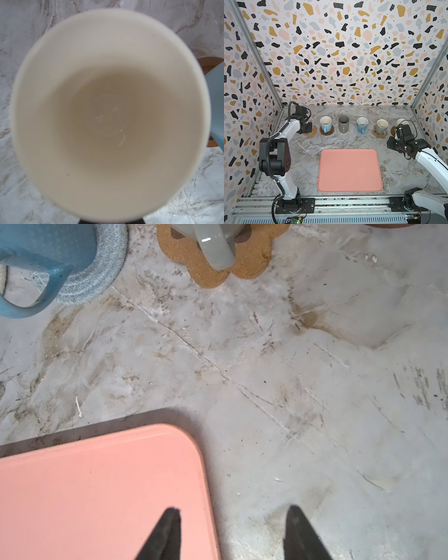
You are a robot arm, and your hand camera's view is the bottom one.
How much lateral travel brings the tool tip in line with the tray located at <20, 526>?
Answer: 0.192m left
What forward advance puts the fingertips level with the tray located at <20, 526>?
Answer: 0.117m
